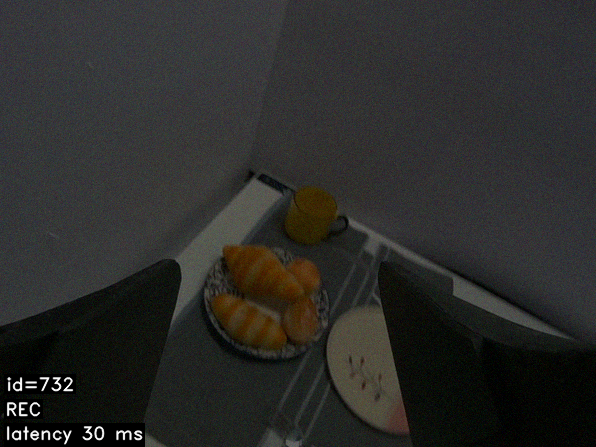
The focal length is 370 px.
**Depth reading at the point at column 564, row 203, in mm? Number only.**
648

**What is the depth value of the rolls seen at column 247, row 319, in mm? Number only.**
546

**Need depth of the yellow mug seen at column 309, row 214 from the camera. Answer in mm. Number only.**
679

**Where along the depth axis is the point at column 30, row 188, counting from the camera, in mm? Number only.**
326

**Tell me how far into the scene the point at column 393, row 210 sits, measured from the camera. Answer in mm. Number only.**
794

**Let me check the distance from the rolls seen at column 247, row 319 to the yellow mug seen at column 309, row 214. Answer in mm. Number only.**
232

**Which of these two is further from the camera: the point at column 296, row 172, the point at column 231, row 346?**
point at column 296, row 172

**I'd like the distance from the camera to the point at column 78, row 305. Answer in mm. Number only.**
95

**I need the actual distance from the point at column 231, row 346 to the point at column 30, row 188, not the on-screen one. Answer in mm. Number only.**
346

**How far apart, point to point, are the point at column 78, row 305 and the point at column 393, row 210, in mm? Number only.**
754

